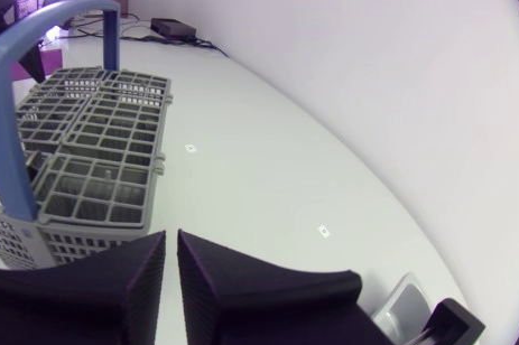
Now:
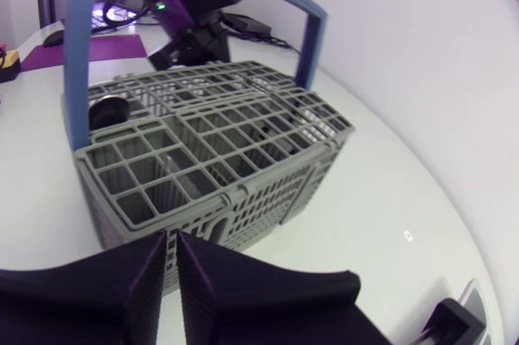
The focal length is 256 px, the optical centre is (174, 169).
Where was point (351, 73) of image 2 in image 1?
[273, 67]
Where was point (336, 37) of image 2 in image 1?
[258, 32]
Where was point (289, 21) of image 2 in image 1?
[216, 21]
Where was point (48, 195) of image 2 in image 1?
out of view
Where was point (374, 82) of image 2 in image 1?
[297, 73]
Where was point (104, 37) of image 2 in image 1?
hidden
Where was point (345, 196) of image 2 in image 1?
[241, 195]
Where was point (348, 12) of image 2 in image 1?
[268, 6]
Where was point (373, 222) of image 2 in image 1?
[275, 219]
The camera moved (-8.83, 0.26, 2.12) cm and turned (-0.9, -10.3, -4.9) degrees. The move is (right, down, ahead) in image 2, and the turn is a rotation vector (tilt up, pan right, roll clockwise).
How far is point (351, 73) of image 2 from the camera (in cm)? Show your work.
Match in image 1: (273, 67)
Lens distortion: too large to triangulate
Estimated depth ≈ 57.5 cm
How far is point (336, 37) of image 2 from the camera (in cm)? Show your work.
Match in image 1: (258, 32)
Lens distortion: too large to triangulate
Estimated depth ≈ 58.9 cm
